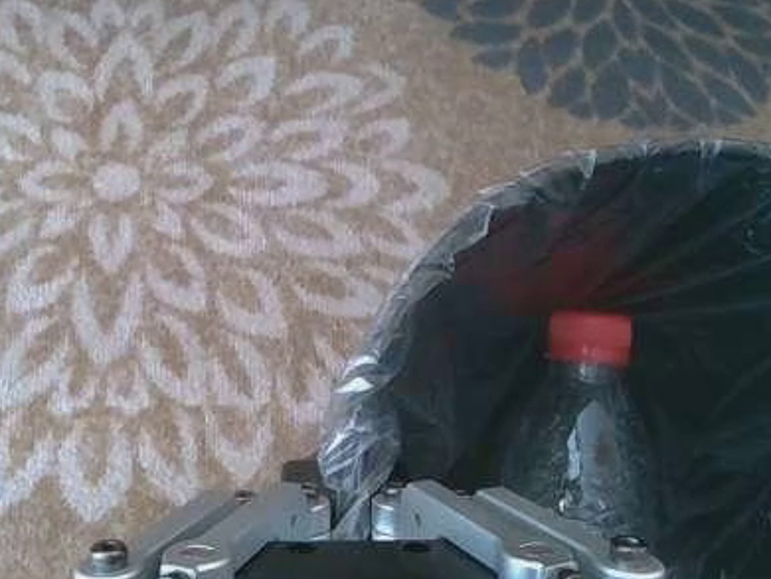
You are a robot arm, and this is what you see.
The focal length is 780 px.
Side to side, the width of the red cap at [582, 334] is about 1.5 cm.
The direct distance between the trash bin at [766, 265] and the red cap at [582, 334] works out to 5.6 cm.
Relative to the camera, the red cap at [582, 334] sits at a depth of 23.9 cm.
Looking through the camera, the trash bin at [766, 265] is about 22.9 cm away.
